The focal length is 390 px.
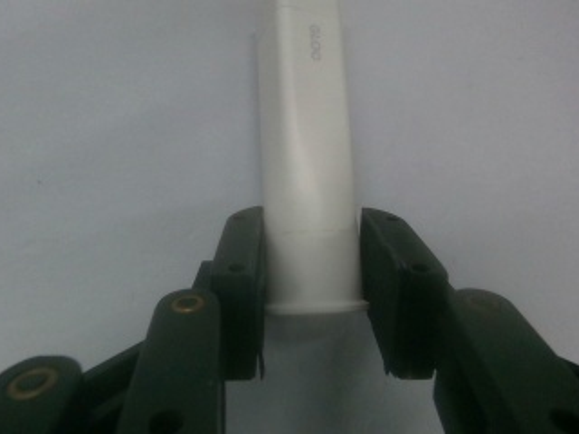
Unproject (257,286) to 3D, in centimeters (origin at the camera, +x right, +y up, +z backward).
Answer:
(-0.6, -1.3, -7.1)

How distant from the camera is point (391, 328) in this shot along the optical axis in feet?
0.244

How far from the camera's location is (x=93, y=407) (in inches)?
2.30

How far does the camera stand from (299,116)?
0.311 feet

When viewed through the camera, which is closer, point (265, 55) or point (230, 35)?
point (265, 55)

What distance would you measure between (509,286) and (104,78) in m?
0.137

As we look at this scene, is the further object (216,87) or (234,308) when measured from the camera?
(216,87)

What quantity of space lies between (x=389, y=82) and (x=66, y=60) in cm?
10.1

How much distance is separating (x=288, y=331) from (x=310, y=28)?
0.081m

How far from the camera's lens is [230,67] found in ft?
0.399

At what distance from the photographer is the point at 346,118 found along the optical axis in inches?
3.83

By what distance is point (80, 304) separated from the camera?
10.6 cm

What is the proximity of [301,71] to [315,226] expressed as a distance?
39 millimetres

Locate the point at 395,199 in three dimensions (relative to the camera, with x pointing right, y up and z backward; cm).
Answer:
(3.2, 0.5, -12.0)

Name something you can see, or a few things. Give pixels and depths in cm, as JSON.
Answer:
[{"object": "white marker", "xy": [308, 170], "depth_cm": 9.2}]

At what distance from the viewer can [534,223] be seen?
123 millimetres

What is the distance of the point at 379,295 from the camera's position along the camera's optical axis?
8.1 centimetres

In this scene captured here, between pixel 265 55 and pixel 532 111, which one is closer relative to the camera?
pixel 265 55
